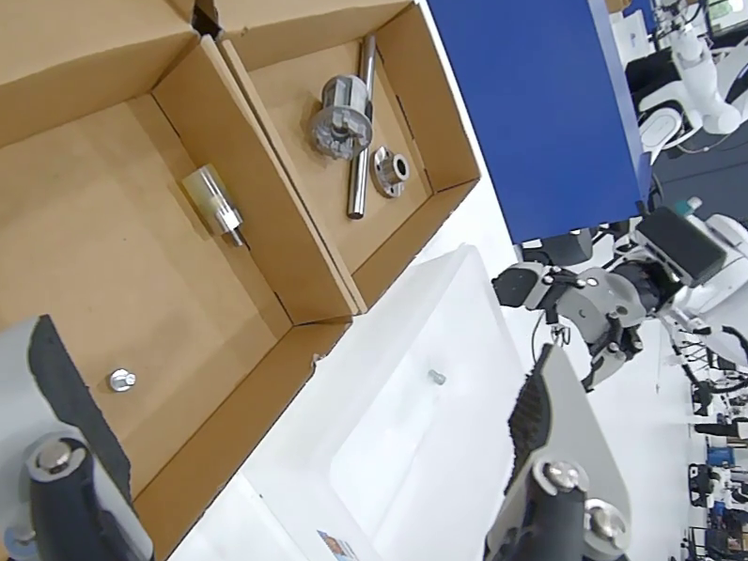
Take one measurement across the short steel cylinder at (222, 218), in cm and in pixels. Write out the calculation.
Actual size ≈ 6.0 cm
Edge pixels: (193, 171), (239, 246)
Apparent size = √((239 − 193)² + (246 − 171)²) = 88 px
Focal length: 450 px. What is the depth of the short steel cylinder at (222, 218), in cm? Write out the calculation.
Distance = focal length × actual size / apparent size = 450 × 6.0 / 88 = 30.7 cm
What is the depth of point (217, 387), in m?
0.319
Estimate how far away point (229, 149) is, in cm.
30.3
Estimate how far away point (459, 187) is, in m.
0.554
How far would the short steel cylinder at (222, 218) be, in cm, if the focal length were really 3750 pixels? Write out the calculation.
Distance = focal length × actual size / apparent size = 3750 × 6.0 / 88 = 255.7 cm
